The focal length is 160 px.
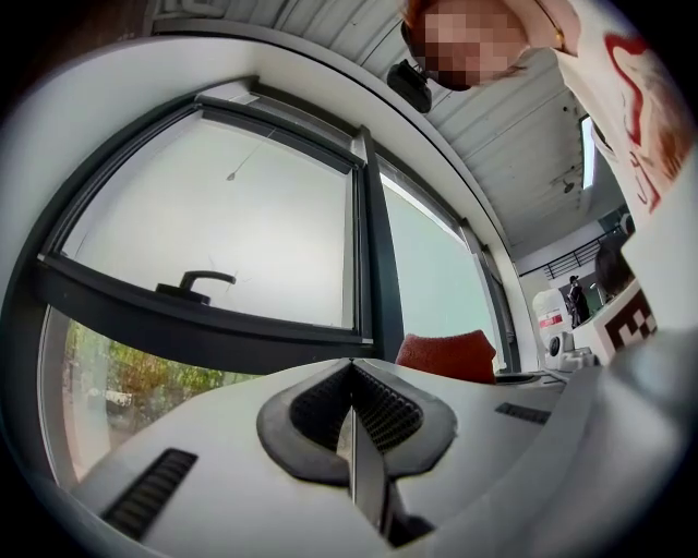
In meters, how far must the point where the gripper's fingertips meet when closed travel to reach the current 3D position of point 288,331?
0.23

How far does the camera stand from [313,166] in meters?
0.65

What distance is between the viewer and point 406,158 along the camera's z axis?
1.35m

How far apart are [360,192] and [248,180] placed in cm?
42.0

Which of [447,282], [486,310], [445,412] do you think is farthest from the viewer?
[486,310]

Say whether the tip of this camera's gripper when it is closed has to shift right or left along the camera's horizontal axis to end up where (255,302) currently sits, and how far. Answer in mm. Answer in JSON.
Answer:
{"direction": "left", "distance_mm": 220}

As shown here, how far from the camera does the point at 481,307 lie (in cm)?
127.7

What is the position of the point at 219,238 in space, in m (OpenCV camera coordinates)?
(-0.325, -0.097, 0.346)

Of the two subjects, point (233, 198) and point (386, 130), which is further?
point (386, 130)

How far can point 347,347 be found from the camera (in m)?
0.37

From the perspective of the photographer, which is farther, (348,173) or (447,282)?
(447,282)

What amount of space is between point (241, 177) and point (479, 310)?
5.912 feet

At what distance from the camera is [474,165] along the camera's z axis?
59.91 inches

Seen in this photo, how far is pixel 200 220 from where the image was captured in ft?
1.08

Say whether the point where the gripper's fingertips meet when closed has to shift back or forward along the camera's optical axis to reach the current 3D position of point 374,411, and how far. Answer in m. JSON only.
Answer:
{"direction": "back", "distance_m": 0.034}

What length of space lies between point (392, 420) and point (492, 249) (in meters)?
3.33

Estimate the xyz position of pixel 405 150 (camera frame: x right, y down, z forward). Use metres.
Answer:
(0.521, -1.181, 1.279)

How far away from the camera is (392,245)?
0.54 meters

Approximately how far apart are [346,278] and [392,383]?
0.41 metres

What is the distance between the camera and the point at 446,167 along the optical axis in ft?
4.46

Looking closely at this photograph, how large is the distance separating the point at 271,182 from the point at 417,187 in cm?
145.2

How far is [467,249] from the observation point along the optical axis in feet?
5.57

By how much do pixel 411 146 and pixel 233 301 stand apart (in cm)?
175.7

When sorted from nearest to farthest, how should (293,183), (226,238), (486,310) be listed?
(226,238) → (293,183) → (486,310)

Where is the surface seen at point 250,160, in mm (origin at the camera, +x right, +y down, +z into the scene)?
(-366, -430, 481)

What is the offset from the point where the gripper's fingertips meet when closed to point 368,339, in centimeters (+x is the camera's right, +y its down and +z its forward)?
(3.7, 10.0, 27.5)

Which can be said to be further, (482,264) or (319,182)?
(482,264)
